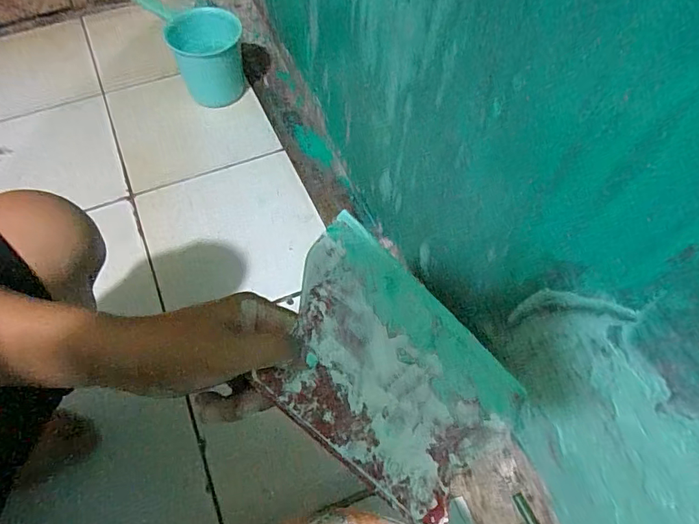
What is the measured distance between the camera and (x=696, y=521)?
35.1 cm

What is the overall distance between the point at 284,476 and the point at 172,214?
0.48m

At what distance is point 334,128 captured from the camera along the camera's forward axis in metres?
0.84

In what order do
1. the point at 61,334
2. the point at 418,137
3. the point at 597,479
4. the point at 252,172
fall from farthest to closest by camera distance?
the point at 252,172
the point at 418,137
the point at 597,479
the point at 61,334

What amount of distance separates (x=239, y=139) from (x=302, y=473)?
668 millimetres

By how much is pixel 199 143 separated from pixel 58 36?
0.50m

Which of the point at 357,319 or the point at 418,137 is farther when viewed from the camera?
the point at 418,137

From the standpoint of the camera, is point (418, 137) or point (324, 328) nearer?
point (324, 328)

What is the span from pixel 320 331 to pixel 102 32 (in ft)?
3.65

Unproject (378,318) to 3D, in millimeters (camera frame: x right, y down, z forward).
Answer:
(20, 41, 326)

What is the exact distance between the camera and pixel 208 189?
32.25 inches

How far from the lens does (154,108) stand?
97.3cm

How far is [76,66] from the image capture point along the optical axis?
105.2 centimetres

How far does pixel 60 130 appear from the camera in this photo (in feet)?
3.00

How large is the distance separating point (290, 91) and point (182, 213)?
13.18 inches

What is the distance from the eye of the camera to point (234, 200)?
81.5 centimetres

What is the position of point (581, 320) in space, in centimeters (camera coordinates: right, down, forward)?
(19.3, 4.9, 38.9)

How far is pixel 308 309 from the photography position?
30.6cm

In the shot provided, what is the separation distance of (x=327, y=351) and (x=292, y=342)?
26 millimetres

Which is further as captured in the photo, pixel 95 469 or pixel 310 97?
pixel 310 97

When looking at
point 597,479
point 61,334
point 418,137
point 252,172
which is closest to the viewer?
point 61,334

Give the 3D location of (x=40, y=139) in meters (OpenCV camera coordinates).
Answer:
(-0.645, -0.255, 0.903)

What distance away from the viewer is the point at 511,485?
595mm
